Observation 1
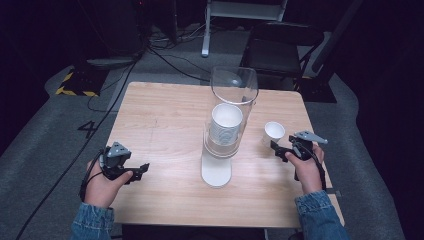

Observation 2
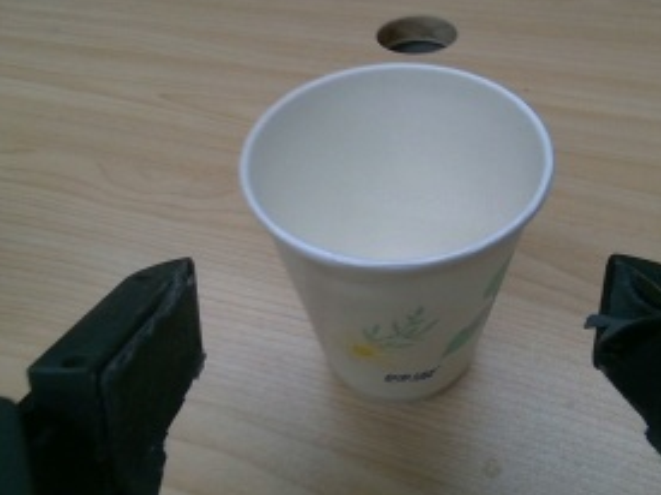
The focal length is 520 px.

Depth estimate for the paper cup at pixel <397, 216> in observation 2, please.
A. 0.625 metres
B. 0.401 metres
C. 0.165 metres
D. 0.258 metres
C
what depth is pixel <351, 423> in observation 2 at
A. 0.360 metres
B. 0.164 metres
B
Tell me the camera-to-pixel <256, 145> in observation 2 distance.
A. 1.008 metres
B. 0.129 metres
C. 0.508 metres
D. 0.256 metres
B
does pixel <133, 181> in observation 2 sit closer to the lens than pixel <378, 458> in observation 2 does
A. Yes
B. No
B
